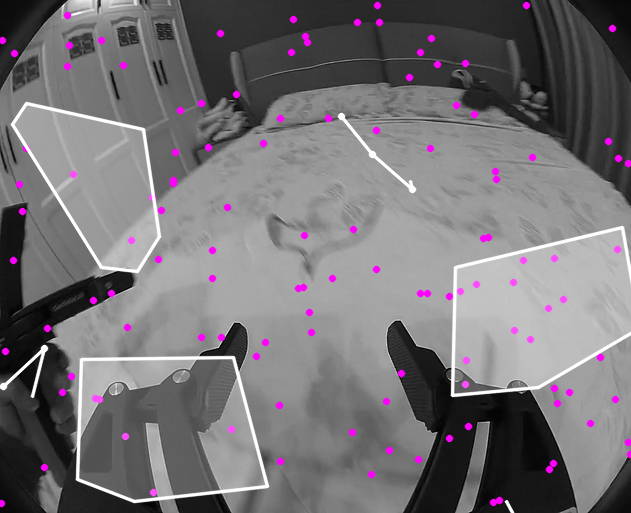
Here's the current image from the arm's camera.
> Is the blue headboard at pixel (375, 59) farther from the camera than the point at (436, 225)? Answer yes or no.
Yes.
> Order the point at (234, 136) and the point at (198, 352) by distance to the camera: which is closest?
point at (198, 352)
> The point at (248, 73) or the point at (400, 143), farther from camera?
point at (248, 73)
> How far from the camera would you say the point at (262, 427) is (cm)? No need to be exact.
17
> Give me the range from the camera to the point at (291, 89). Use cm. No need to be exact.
123
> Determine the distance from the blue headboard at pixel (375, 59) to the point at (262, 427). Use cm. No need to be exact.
169
